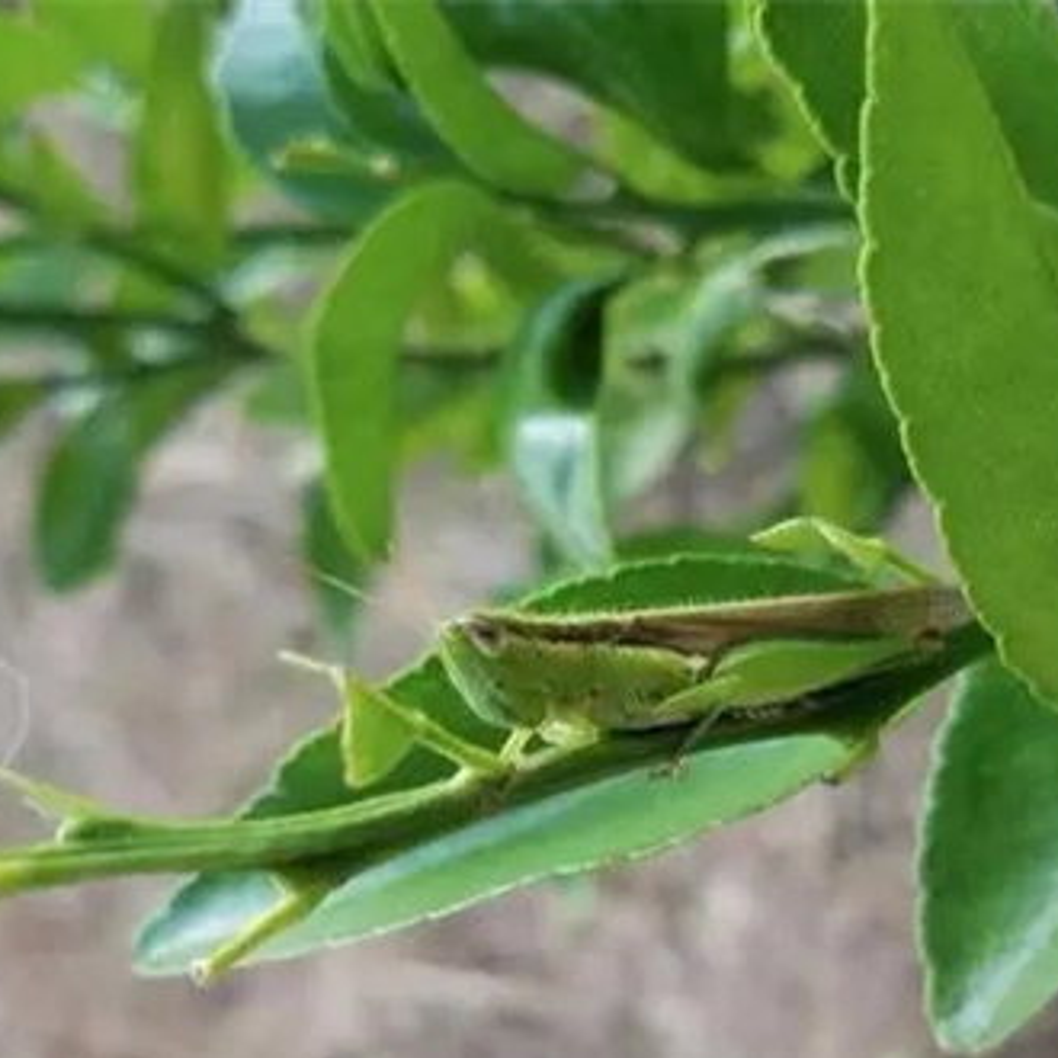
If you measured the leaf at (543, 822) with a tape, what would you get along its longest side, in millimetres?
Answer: 57
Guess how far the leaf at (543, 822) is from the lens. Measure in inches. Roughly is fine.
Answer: 11
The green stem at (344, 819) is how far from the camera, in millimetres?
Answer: 273
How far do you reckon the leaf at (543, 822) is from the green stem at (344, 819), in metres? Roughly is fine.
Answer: 0.02
